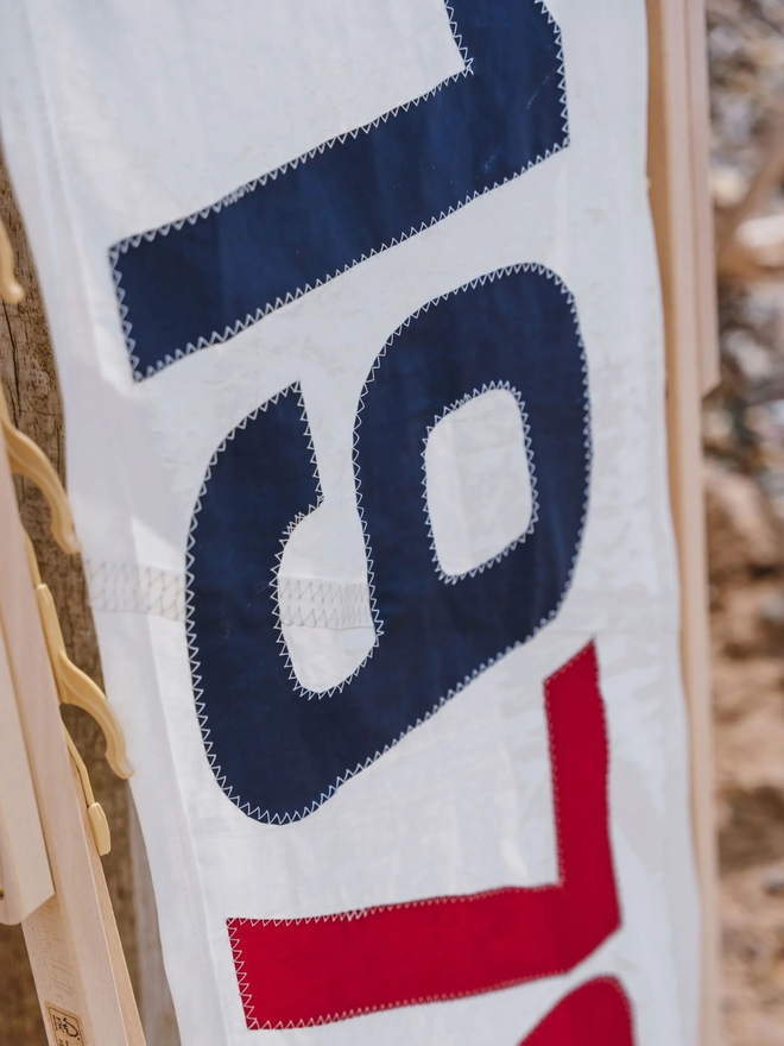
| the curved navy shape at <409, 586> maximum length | 15 inches. |
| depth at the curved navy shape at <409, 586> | 38 inches. |
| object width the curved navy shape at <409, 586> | 9 inches. |
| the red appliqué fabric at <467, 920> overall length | 11 inches. |
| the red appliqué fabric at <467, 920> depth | 40 inches. |
